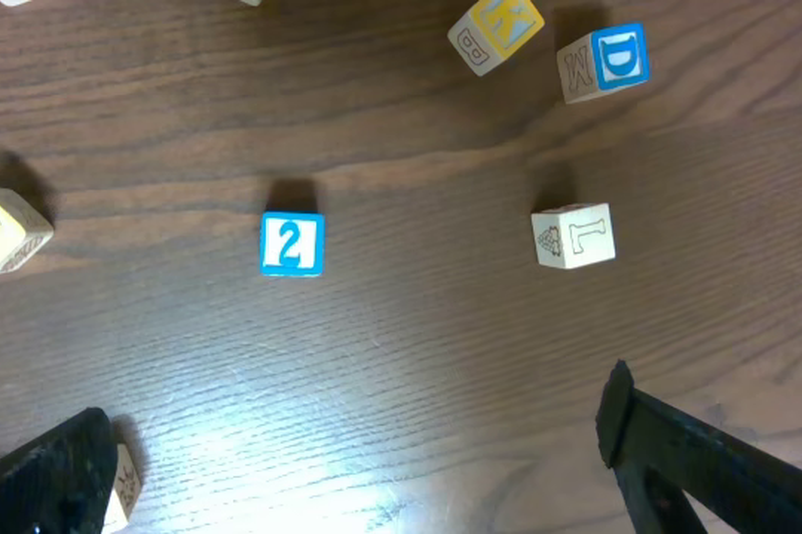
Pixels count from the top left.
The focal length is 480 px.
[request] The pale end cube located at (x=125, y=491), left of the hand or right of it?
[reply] Left
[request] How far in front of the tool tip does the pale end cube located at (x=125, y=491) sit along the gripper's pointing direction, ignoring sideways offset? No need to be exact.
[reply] 4in
